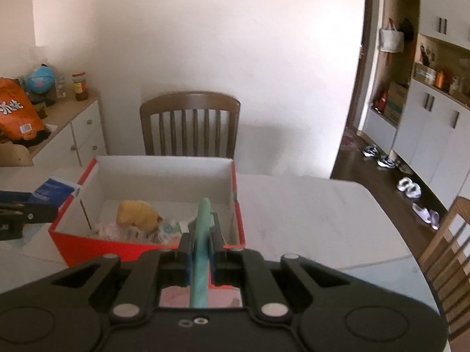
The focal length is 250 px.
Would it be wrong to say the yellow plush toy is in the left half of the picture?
no
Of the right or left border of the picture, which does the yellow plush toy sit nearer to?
left
